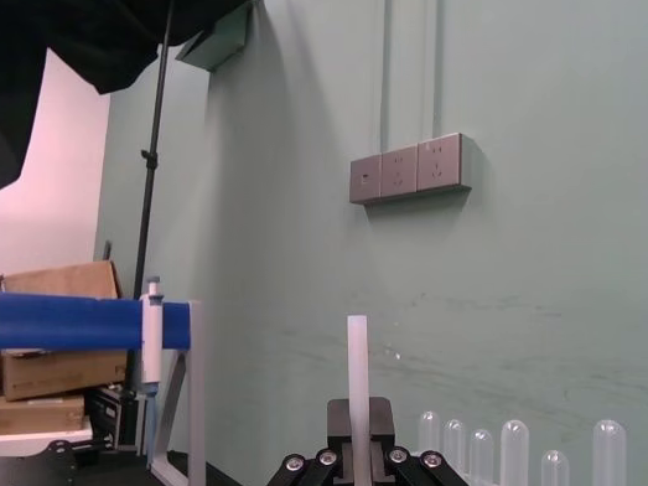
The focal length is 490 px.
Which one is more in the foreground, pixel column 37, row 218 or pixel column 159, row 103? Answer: Pixel column 159, row 103
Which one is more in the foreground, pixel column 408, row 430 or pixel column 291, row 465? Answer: Pixel column 291, row 465
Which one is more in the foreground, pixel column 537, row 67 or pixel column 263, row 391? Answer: Pixel column 537, row 67
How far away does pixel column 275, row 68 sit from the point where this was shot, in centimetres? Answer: Approximately 131.6 cm
